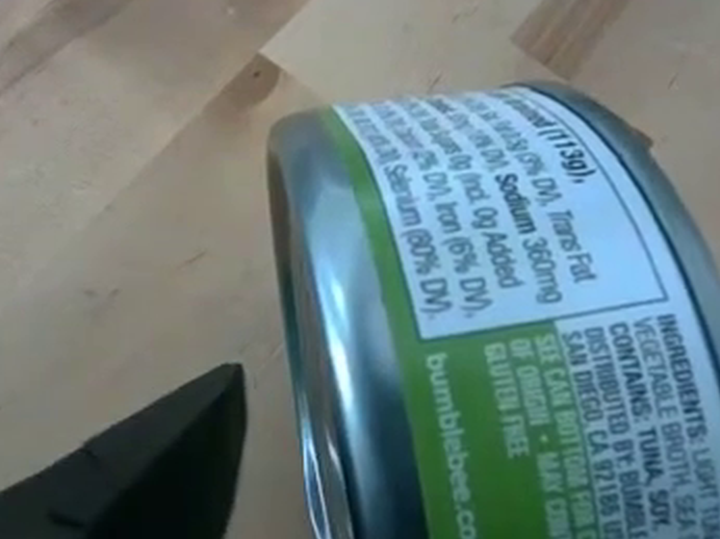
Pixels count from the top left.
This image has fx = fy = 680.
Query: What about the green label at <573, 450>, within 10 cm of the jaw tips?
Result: yes
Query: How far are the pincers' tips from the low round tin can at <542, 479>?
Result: Roughly 5.7 cm.
